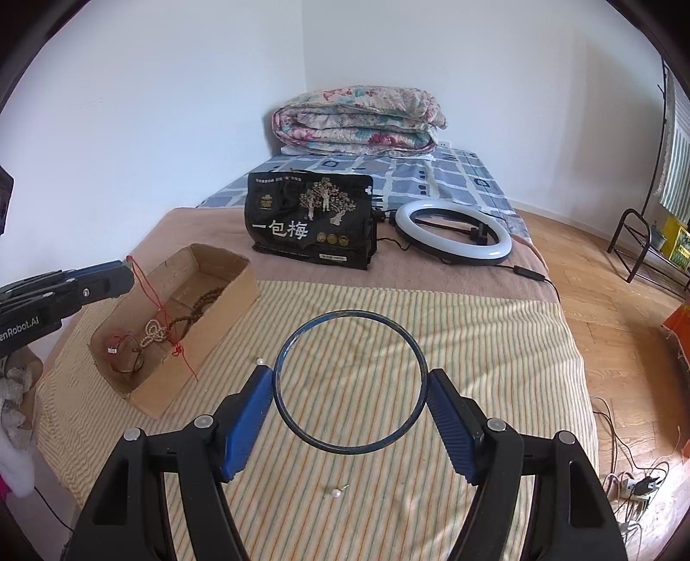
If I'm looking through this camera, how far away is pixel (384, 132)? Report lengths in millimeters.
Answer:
950 mm.
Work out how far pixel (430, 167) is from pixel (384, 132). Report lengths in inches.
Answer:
10.0 in.
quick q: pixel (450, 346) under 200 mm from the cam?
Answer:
No.
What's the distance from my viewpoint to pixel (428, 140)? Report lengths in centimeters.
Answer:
92.3 cm.
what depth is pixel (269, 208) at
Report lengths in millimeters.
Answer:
431 mm.
